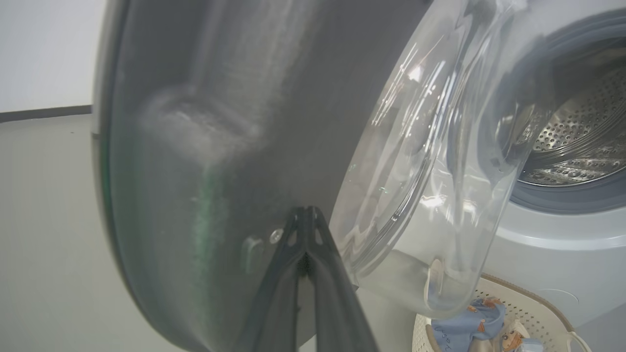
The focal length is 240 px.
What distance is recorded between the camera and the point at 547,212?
397mm

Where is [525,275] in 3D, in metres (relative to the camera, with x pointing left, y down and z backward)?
(-0.422, 0.206, -0.456)

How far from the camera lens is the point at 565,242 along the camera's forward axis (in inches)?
15.83

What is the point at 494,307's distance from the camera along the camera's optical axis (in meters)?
0.447

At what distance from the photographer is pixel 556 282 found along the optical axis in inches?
16.92

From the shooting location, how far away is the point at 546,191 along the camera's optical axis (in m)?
0.385

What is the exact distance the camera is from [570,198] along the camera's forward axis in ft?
1.214

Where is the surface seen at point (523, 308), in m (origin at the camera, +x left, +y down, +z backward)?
(-0.401, 0.260, -0.435)

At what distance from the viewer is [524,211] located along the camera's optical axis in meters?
0.413

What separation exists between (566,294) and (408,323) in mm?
305

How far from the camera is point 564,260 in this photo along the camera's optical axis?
40.7 cm

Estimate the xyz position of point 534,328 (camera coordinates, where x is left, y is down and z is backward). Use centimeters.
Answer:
(-42.6, 30.1, -43.4)

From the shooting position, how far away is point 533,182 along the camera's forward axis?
1.282 feet
